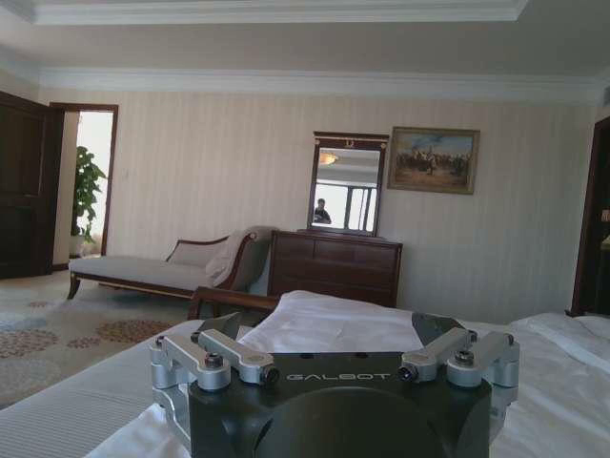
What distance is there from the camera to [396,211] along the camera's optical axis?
363.4 centimetres

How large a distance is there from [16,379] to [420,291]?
121.87 inches

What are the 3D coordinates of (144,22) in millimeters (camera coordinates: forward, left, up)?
(3047, 1319, 1725)

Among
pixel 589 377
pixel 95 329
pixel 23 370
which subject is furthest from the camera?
pixel 95 329

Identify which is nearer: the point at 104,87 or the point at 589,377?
the point at 589,377

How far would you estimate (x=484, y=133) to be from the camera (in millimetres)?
3463

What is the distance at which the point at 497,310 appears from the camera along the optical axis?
3459mm

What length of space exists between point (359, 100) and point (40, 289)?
12.063ft

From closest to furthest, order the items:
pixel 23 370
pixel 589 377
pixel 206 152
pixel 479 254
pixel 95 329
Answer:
pixel 589 377 → pixel 23 370 → pixel 95 329 → pixel 479 254 → pixel 206 152

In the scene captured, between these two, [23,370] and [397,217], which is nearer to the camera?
[23,370]

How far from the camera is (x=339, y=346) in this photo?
3.611ft

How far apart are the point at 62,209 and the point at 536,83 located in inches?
210.48

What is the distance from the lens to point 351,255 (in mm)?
3252

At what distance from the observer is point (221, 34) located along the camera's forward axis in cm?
312.0

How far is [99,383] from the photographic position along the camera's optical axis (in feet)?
3.641

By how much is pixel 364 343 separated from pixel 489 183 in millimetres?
2873

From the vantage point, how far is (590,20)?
97.35 inches

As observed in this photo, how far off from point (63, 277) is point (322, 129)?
3451 millimetres

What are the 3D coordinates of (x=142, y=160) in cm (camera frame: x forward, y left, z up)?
(416.2, 181.6, 81.0)

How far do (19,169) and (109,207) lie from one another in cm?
98.7

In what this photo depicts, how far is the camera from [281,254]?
338.1 cm

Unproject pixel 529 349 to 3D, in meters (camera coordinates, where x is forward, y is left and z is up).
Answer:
(1.290, -0.773, -0.401)

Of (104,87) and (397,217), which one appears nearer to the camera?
(397,217)
